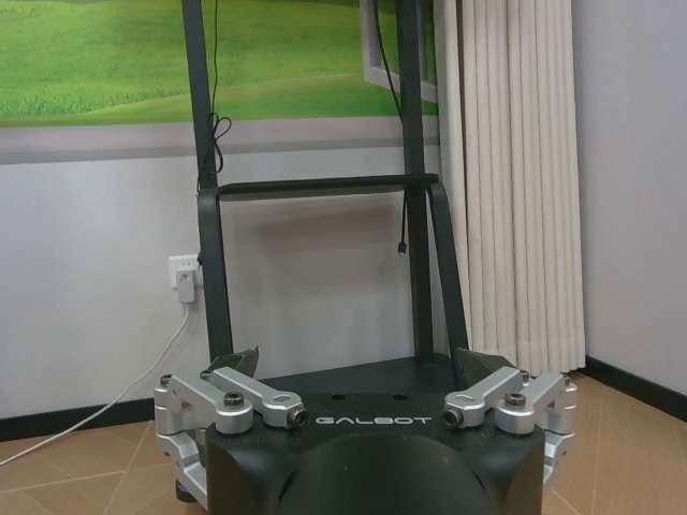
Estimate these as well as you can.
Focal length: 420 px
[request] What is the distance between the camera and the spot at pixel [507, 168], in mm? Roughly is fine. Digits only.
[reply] 1111
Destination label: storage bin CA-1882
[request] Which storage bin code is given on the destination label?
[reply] The storage bin code is CA-1882.
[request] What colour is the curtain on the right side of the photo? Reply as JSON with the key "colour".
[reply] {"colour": "cream"}
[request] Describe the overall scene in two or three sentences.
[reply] A dark metal frame stands in a room with pale walls, in front of a picture of a green grassy landscape. A pleated curtain hangs to the right, and a white cable runs from a wall outlet down to the brown floor. In the foreground is a dark piece of equipment with silver jointed metal parts on both sides.
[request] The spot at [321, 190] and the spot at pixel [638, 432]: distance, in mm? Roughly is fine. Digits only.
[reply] 886
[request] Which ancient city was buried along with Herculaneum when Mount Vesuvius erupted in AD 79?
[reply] Pompeii
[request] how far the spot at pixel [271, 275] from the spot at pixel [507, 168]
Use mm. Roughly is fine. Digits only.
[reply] 696
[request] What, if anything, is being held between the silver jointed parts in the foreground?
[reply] Nothing that can be seen
